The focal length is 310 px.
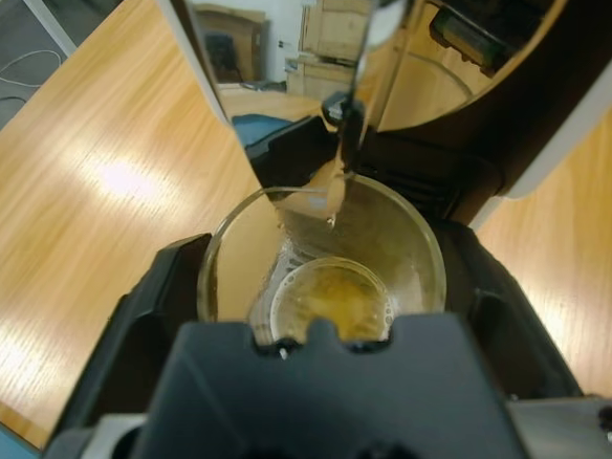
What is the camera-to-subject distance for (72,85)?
1.061 feet

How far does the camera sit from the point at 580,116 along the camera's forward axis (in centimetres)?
6.1

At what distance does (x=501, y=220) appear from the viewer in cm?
20.3

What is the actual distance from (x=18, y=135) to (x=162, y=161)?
160mm

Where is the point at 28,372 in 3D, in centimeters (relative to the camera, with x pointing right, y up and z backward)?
(-17.9, -9.2, -19.6)

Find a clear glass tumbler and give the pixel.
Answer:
[410, 246]

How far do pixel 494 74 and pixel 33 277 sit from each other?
0.30 metres

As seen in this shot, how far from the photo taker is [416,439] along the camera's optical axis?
1.51 inches

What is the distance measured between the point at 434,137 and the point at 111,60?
37.4 cm

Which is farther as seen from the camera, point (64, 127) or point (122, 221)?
point (64, 127)

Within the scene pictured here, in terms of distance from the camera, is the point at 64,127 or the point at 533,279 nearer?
the point at 533,279

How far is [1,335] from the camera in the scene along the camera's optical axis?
0.691 feet

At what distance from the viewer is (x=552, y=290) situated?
179 mm

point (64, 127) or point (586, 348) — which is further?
point (64, 127)

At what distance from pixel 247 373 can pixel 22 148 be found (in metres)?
0.36

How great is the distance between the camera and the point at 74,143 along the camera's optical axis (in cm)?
28.6

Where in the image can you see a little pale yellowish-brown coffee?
(331, 299)

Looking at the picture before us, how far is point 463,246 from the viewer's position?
9.2cm

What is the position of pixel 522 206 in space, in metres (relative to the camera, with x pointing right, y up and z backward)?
(0.145, 0.015, -0.205)
